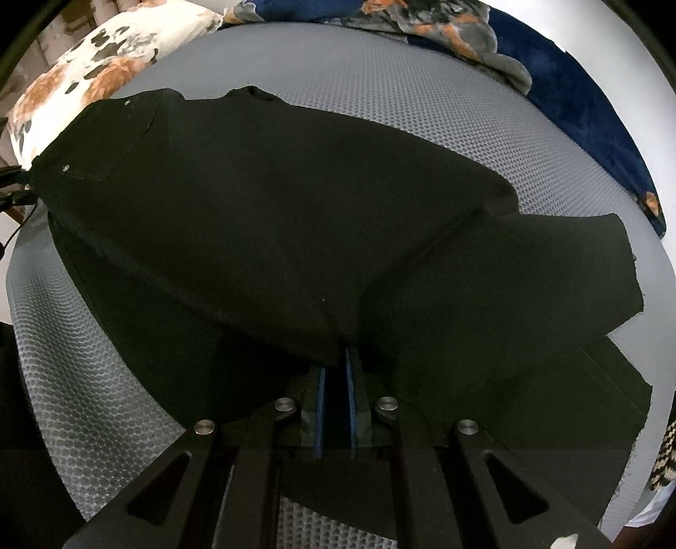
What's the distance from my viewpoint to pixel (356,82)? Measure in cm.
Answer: 21.1
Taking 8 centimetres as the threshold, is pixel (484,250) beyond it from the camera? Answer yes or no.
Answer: yes
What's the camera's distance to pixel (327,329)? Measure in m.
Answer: 0.126
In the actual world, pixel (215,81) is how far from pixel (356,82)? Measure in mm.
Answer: 181
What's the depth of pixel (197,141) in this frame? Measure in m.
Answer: 0.169
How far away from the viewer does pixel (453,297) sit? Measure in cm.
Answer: 12.8
